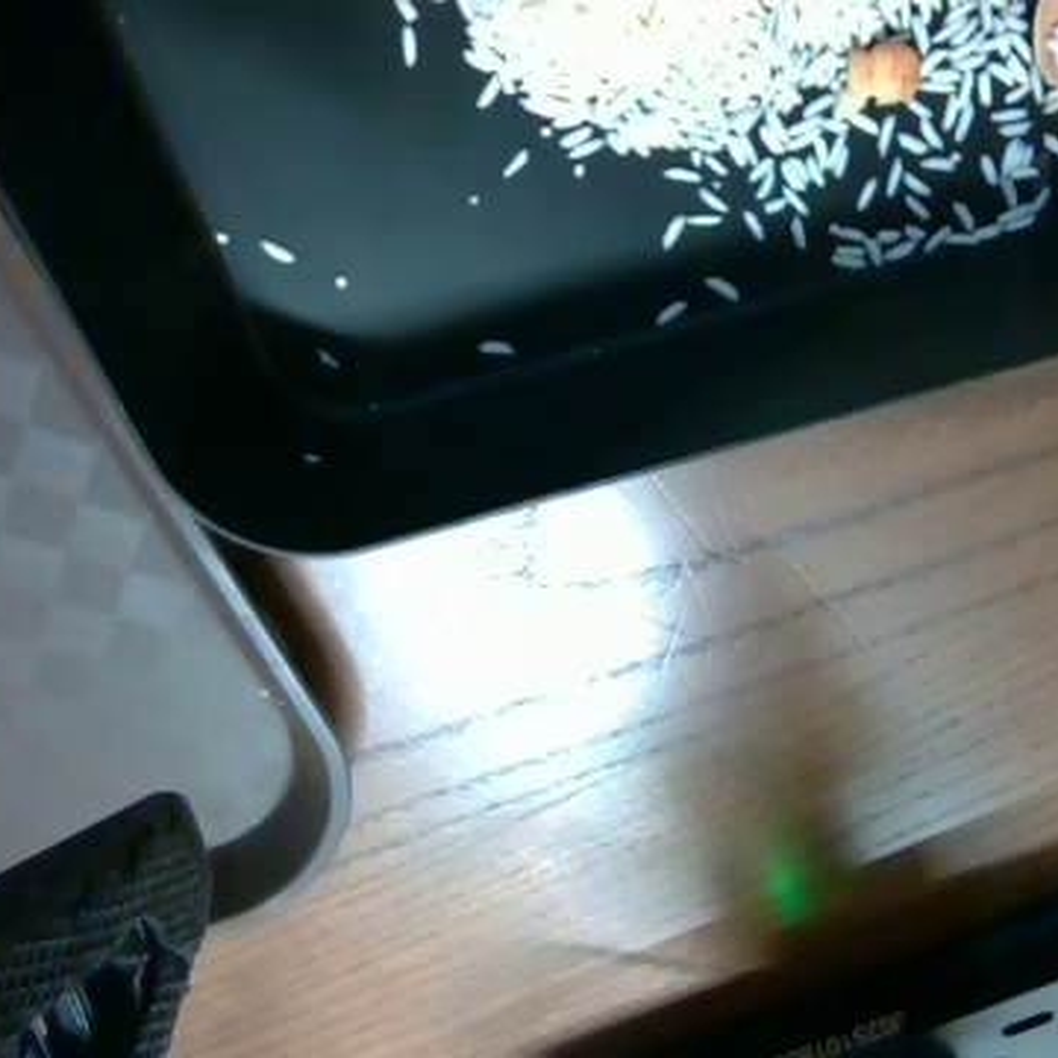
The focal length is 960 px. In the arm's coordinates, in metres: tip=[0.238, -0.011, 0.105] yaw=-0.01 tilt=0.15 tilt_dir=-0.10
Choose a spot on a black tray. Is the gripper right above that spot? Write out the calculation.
Black tray: pixel (171, 121)
Spot straight below the gripper: (572, 450)
Error right in the image ≈ -0.067 m
Error up in the image ≈ 0.065 m
Image right, in the arm's axes = (cos(yaw), sin(yaw)) = (cos(-0.01), sin(-0.01)) = (1.000, -0.010)
Image up, in the arm's axes = (-sin(yaw), cos(yaw)) = (0.010, 1.000)
Move = error right × image right + error up × image up = -0.067 × (1.000, -0.010) + 0.065 × (0.010, 1.000) = (-0.066, 0.066) m
Goal = tip + move = (0.238, -0.011) + (-0.066, 0.066) = (0.172, 0.055) m
Distance to move = √((-0.066)² + 0.066²) = 0.093 m
Lined up (within 0.02 m)? 0.093 ≥ 0.02, so no
